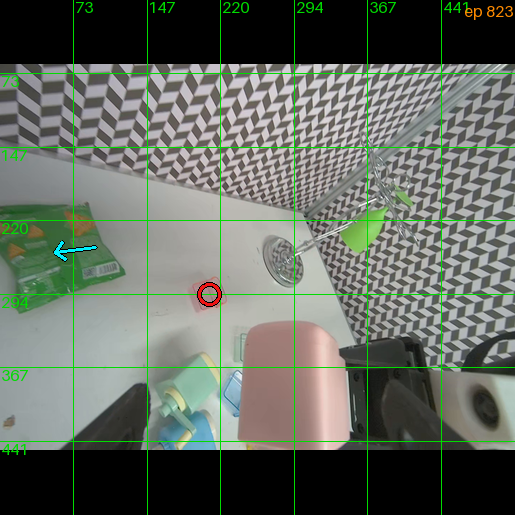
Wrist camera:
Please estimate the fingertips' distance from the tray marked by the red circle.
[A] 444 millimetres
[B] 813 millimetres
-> A
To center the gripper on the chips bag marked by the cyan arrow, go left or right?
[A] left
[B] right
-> A
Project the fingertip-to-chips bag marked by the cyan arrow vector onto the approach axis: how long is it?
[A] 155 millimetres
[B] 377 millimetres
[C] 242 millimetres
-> C
